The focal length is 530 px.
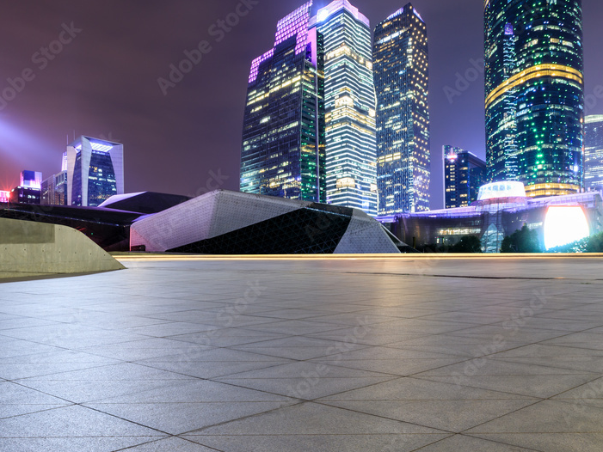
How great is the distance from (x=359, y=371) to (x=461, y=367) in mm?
966

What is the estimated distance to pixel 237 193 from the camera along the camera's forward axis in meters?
63.1

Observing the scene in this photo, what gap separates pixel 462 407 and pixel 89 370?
3.21 meters

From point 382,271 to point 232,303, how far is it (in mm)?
11968

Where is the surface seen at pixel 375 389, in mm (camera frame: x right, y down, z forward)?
(576, 1295, 4270)

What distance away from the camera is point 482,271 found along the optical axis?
21842mm

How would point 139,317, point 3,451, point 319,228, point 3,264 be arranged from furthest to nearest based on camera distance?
1. point 319,228
2. point 3,264
3. point 139,317
4. point 3,451

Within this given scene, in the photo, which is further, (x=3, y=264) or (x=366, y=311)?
(x=3, y=264)

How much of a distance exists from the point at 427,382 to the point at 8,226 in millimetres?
16425

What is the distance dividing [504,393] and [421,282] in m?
11.7

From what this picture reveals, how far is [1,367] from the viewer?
483 centimetres

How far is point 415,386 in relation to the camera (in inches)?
172

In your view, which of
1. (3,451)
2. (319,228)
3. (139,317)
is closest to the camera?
(3,451)

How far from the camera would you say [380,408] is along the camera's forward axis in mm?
3767

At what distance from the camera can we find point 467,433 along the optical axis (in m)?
3.29

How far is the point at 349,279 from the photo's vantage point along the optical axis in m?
16.9

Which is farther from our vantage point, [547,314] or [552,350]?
[547,314]

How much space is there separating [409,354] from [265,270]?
18164mm

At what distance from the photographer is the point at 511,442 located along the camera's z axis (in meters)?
3.16

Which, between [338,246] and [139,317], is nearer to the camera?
[139,317]

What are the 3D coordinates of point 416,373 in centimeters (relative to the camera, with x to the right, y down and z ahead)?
(101, 131, 481)

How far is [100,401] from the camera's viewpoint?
12.5 ft

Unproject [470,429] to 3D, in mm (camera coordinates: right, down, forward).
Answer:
(1026, 1248, 3371)
